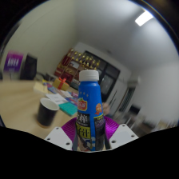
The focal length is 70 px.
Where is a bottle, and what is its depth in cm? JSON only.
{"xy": [88, 108], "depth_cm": 9.2}
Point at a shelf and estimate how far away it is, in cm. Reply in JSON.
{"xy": [80, 62], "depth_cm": 328.7}
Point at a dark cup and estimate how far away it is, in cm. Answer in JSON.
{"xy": [47, 112], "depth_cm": 19.1}
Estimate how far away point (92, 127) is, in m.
0.091
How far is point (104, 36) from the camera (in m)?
2.194
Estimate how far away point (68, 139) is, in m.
0.066
